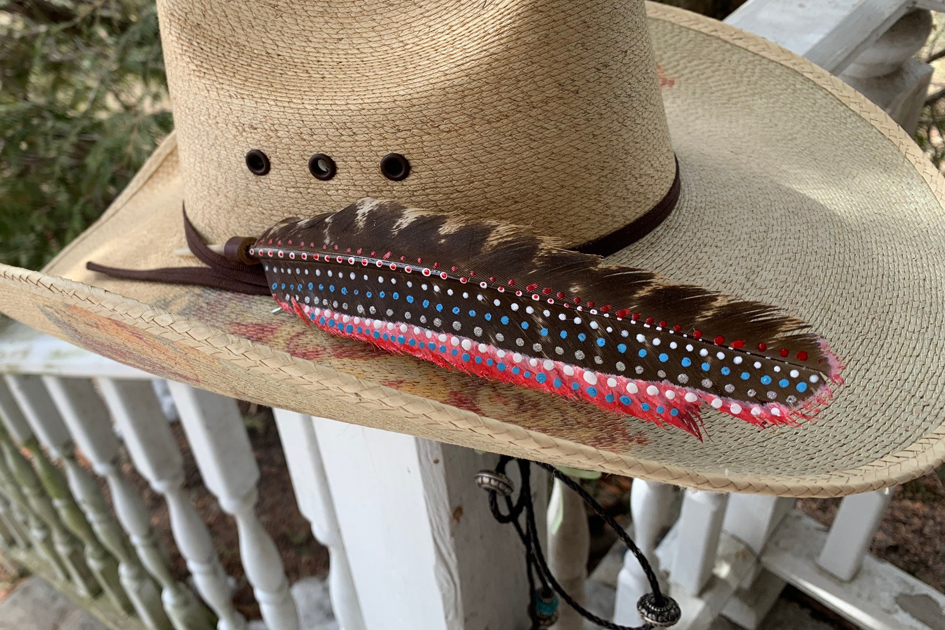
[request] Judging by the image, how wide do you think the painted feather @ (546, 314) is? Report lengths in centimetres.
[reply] 4.4
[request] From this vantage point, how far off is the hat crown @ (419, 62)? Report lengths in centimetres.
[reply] 38.5
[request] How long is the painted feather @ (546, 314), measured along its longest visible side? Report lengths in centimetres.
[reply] 19.0
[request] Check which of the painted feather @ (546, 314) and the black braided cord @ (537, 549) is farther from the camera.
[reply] black braided cord
